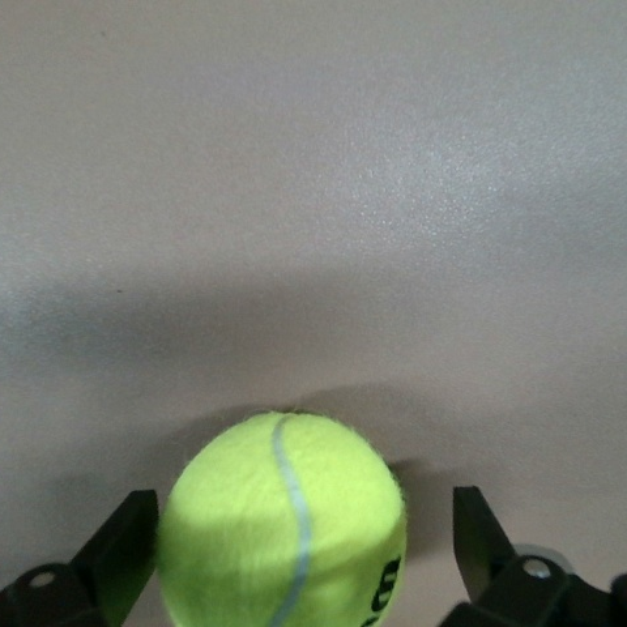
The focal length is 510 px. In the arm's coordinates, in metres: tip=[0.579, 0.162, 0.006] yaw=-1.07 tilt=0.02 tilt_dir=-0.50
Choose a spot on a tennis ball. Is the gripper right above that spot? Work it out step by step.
Tennis ball: at (282, 529)
Where the gripper would land: (306, 499)
Gap right in the picture ≈ -0.003 m
Gap up in the picture ≈ 0.014 m, after correcting for the viewing angle (in raw pixels, the point is below the landing spot)
Picture right, in the arm's axes = (cos(yaw), sin(yaw)) = (cos(-1.07), sin(-1.07)) = (0.480, -0.877)
Picture up, in the arm's axes = (-sin(yaw), cos(yaw)) = (0.877, 0.480)
Move = gap right × picture right + gap up × picture up = -0.003 × (0.480, -0.877) + 0.014 × (0.877, 0.480) = (0.011, 0.009) m
New position = tip + move = (0.579, 0.162) + (0.011, 0.009) = (0.590, 0.171) m
Distance to move = √(0.011² + 0.009²) = 0.014 m
Lined up (within 0.02 m)? 0.014 < 0.02, so yes
